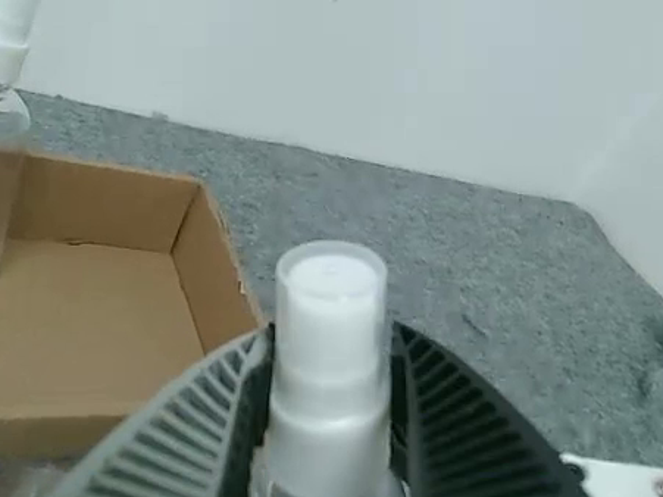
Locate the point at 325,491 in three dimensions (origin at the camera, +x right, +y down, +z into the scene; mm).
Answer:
(-1, 47, 129)

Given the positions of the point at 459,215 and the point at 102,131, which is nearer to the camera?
the point at 102,131

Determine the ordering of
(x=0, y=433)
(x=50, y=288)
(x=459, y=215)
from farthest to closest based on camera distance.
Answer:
(x=459, y=215)
(x=50, y=288)
(x=0, y=433)

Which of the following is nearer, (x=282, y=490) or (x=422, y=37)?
(x=282, y=490)

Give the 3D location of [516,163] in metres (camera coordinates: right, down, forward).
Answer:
(0.207, -0.095, 0.731)

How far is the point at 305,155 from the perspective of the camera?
562 millimetres

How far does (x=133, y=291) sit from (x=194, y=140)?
0.18 meters

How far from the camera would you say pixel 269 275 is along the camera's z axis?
1.342ft

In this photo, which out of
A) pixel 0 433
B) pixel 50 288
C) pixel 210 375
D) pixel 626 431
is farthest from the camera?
pixel 626 431

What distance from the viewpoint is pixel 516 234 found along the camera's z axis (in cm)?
62.1

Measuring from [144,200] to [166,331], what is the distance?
7.8 centimetres

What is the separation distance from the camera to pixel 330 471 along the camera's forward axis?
126 millimetres

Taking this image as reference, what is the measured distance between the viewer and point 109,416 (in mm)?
232

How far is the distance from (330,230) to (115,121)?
0.17 meters

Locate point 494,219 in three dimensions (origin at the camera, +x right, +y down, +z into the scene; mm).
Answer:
(156, -27, 627)

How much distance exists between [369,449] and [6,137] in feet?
0.72

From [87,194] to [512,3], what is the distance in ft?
1.35

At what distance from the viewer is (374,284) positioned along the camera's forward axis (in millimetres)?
118

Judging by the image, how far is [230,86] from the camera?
1.730 feet

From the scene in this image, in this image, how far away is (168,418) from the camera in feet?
0.33

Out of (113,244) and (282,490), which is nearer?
(282,490)

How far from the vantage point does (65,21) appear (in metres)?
0.45

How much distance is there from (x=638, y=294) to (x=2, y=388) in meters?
0.56
